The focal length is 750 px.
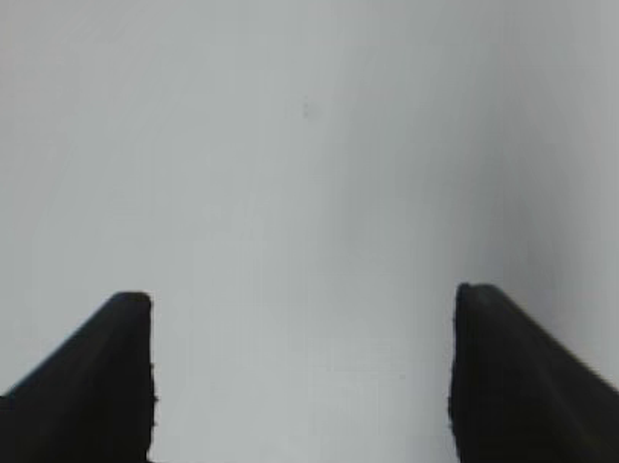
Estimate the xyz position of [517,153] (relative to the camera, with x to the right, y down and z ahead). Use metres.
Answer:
(0.105, -0.040, 0.374)

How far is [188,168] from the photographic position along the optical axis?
0.39m

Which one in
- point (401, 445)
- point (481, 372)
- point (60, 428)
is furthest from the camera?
point (401, 445)

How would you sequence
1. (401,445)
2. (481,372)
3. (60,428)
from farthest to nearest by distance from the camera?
(401,445), (481,372), (60,428)

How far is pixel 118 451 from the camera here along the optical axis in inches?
4.04

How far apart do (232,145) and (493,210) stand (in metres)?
0.14

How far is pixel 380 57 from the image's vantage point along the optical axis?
0.38 metres

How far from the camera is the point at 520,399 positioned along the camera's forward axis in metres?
0.09

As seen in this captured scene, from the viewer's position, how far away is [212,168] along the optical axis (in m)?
0.39

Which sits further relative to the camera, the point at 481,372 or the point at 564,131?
the point at 564,131

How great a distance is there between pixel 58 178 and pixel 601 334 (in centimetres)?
28.6

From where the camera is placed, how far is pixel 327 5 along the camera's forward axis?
0.39 metres

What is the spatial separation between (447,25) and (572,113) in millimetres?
77

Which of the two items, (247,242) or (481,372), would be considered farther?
(247,242)

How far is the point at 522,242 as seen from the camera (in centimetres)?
37.2

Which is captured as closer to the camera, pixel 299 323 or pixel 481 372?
pixel 481 372

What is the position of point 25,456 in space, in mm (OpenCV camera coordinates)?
(-28, 22, 76)

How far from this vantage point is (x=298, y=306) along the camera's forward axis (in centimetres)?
38.0

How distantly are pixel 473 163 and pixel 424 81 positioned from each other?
0.05 metres

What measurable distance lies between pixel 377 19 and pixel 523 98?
8.5 centimetres

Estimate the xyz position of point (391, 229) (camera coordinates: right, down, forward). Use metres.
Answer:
(0.041, -0.001, 0.378)

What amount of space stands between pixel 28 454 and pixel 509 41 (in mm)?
350

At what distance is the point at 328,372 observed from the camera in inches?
14.85
